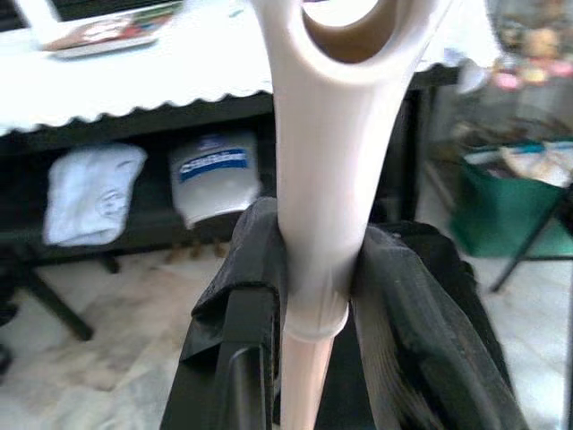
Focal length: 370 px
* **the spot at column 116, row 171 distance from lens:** 29.5 inches
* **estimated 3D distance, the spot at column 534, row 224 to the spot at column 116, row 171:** 39.5 inches
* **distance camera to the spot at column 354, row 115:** 2.4 inches
